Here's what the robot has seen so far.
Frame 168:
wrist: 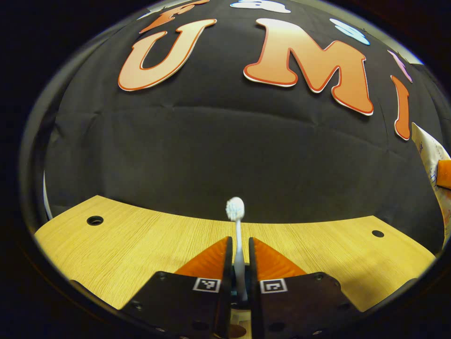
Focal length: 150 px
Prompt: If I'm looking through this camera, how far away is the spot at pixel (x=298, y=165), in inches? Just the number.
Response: 12.6

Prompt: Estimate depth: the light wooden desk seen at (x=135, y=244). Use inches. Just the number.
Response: 9.7

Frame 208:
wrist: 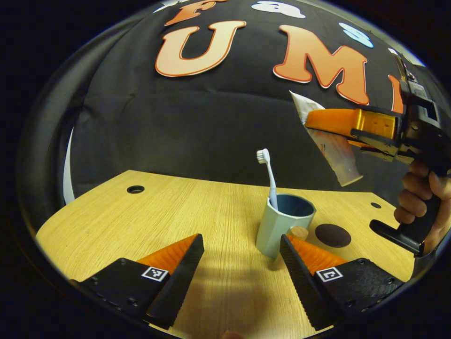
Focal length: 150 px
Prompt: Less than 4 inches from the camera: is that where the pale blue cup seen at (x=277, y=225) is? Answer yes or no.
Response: No

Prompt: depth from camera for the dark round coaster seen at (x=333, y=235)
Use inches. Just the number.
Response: 9.6

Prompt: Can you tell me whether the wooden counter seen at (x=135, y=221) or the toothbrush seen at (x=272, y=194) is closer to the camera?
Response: toothbrush

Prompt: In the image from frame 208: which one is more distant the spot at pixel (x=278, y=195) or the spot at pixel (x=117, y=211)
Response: spot at pixel (x=117, y=211)

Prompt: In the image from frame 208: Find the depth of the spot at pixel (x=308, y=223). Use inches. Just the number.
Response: 7.0

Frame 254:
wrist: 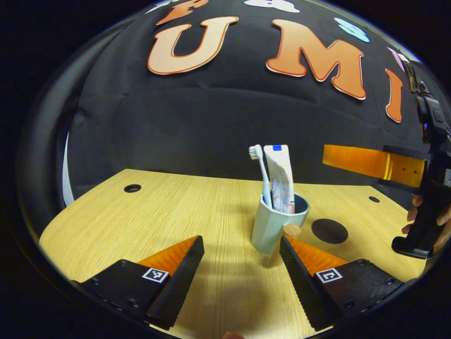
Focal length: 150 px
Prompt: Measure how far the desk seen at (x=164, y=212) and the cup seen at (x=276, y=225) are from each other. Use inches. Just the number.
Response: 8.8

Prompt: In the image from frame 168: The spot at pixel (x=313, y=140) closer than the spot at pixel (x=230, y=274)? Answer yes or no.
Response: No

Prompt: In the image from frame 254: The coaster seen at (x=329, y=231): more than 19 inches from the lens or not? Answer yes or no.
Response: No

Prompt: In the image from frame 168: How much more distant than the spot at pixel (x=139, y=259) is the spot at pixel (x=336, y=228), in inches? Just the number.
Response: 4.9

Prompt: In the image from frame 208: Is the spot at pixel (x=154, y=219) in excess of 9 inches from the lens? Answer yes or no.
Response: Yes

